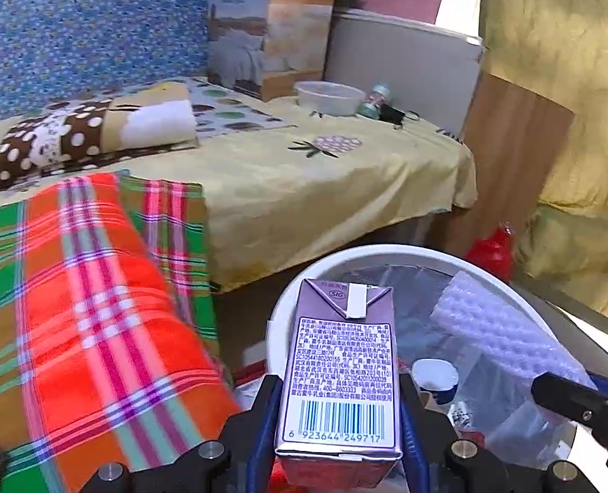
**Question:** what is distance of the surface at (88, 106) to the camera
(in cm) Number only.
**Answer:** 61.9

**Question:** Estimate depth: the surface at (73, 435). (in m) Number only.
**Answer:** 0.136

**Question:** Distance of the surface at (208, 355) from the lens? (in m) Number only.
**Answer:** 0.218

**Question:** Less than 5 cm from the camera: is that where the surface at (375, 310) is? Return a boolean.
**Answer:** false

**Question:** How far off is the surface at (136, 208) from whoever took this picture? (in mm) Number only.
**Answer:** 429

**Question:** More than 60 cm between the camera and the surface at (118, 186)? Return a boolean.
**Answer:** false

